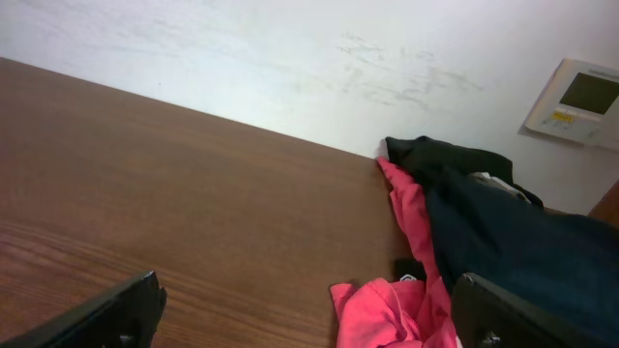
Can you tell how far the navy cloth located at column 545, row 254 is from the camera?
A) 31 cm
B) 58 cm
A)

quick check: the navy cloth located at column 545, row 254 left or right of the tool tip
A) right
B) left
A)

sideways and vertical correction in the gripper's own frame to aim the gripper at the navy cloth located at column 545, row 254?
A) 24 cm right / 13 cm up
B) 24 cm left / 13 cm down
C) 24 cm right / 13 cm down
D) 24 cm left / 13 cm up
C)

